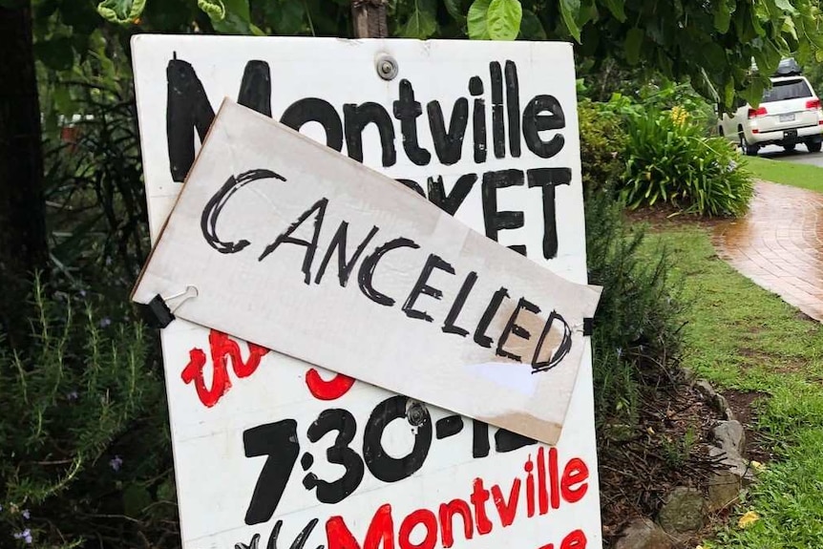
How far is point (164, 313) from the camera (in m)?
1.136
